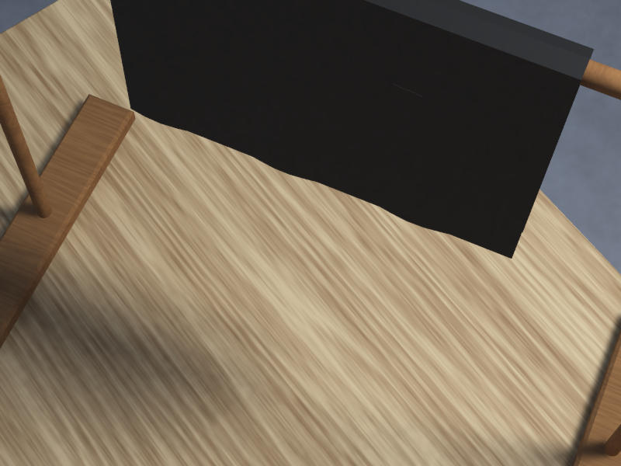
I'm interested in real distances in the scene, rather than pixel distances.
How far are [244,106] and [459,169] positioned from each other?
88mm

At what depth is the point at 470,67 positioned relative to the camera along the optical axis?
39.7 cm

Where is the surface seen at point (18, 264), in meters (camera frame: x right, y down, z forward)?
(-0.161, 0.017, 0.683)

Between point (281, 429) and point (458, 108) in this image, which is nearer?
point (458, 108)

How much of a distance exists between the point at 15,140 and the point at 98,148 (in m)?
0.10

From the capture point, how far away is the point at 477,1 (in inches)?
68.57

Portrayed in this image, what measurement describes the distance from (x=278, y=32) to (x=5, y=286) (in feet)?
1.03

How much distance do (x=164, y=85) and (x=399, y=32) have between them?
0.12 meters

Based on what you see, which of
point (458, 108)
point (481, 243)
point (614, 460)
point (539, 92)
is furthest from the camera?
point (614, 460)

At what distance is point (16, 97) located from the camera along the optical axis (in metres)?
0.74

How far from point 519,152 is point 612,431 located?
0.890ft

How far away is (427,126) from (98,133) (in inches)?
12.99

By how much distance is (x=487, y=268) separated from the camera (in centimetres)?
69.9

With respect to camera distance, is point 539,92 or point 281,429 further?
point 281,429

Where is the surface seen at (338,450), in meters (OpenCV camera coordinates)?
(0.015, 0.114, 0.652)

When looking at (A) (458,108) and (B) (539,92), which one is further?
(A) (458,108)

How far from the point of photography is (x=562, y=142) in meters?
1.64

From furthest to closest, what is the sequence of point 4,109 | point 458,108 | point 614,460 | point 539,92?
1. point 614,460
2. point 4,109
3. point 458,108
4. point 539,92

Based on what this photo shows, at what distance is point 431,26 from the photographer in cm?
38.7

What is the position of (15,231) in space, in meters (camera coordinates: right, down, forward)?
(-0.165, -0.001, 0.692)

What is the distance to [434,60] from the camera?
40.1 cm

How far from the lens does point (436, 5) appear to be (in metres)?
0.39

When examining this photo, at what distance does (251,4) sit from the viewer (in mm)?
418
